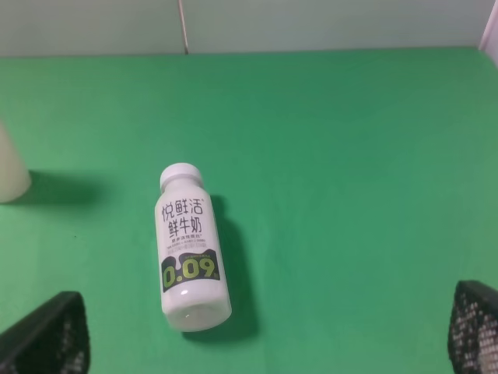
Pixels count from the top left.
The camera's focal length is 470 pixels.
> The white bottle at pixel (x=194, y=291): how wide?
0.048 m
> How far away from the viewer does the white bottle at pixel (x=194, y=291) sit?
0.346 m
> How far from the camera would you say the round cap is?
0.437 m
